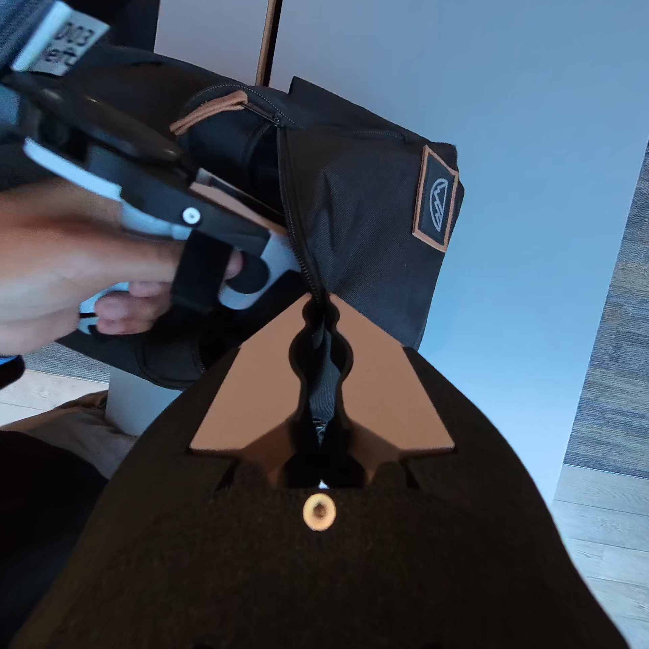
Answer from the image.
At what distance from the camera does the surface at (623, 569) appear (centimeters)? approximately 123.7 cm
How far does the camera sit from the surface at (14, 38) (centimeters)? approximately 9.4 cm
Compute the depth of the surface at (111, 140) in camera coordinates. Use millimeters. approximately 103 mm
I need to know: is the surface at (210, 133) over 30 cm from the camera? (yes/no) no
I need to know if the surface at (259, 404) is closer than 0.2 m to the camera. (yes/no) yes
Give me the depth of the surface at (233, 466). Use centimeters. approximately 6.1 cm
